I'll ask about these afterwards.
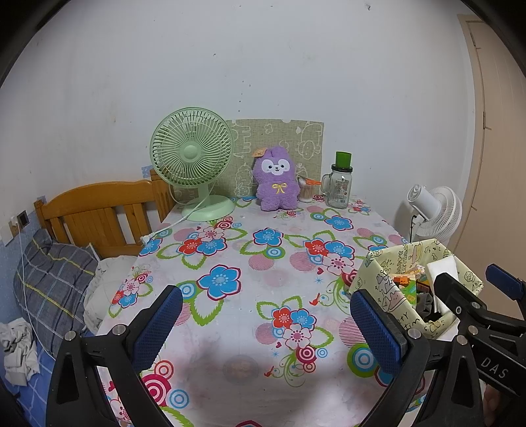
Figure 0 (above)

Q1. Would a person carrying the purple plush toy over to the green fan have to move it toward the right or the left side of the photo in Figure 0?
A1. left

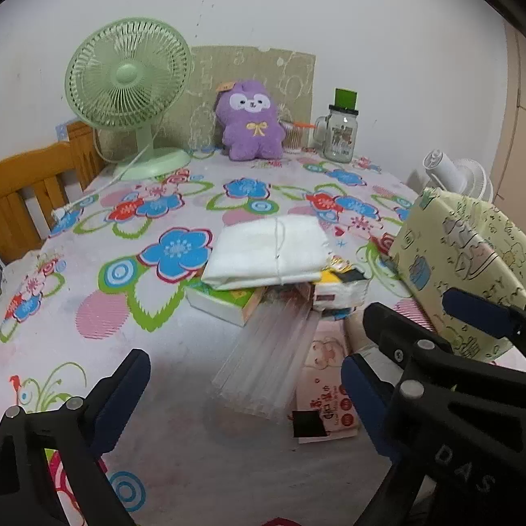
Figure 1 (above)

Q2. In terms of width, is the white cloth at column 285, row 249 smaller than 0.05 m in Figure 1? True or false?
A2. false

